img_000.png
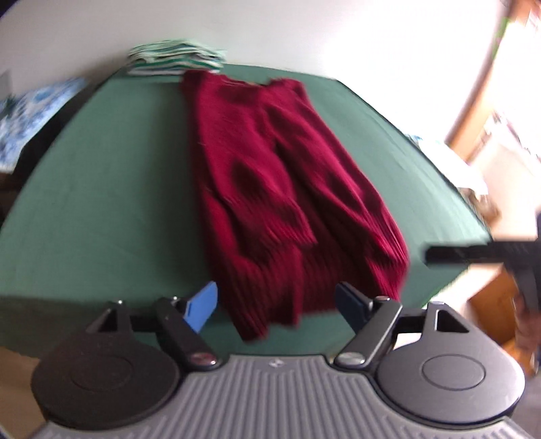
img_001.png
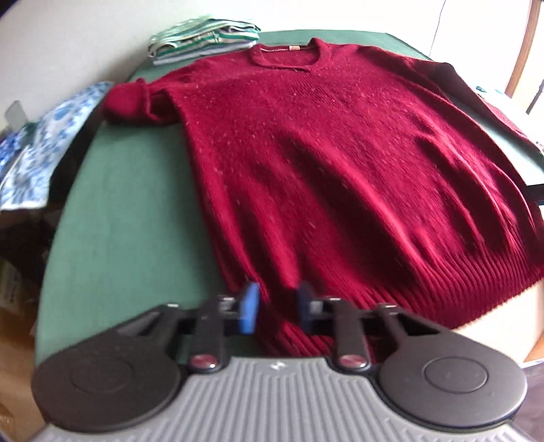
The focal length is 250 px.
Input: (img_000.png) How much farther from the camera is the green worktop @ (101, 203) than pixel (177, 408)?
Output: Roughly 17.5 cm
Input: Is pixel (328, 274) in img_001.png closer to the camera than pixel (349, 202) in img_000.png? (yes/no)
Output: Yes
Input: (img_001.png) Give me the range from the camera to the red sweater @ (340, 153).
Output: Roughly 19.3 cm
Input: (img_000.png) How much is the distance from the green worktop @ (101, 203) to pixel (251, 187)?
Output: Roughly 16.0 cm
